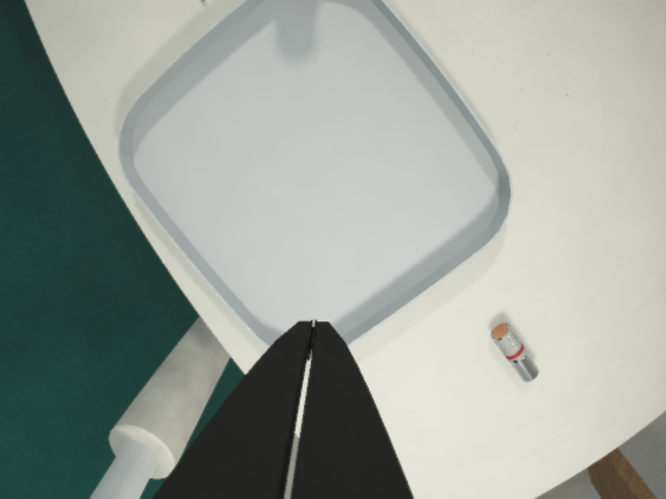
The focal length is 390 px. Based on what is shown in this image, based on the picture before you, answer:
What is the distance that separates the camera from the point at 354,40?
0.291 meters

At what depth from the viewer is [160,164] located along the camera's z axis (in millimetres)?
319

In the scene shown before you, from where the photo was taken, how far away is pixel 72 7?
0.282 metres

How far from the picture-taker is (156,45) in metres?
0.295

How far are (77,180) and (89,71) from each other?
23.06 inches

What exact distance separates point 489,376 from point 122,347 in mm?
640

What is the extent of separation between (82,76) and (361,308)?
35.0 centimetres

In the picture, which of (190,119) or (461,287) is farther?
(461,287)

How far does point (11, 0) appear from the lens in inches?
27.57

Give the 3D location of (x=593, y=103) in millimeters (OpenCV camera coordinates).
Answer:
(246, -139, 297)

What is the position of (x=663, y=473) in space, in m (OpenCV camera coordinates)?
(1.679, 1.144, 1.255)

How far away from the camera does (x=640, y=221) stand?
32.3cm

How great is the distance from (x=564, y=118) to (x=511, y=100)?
2.23 inches

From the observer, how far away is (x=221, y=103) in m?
0.306

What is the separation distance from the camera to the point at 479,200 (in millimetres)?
321
